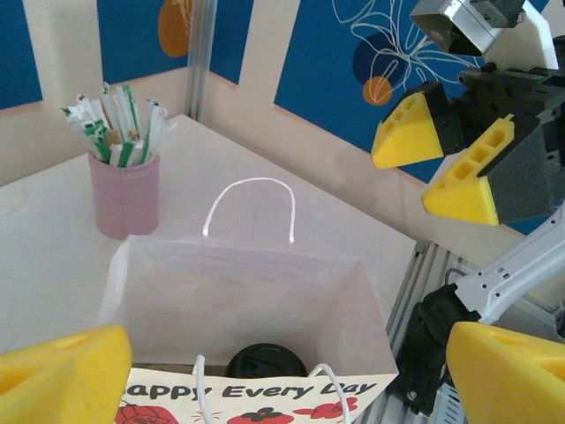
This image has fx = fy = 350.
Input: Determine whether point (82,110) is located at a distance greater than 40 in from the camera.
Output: No
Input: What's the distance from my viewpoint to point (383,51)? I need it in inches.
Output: Depth: 27.2 in.
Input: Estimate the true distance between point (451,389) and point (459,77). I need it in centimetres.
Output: They're about 50.1 cm apart.
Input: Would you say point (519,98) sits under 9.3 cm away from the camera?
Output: No
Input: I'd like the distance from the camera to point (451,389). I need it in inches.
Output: 21.6 in, roughly.
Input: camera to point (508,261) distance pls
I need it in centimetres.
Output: Around 45.5 cm.
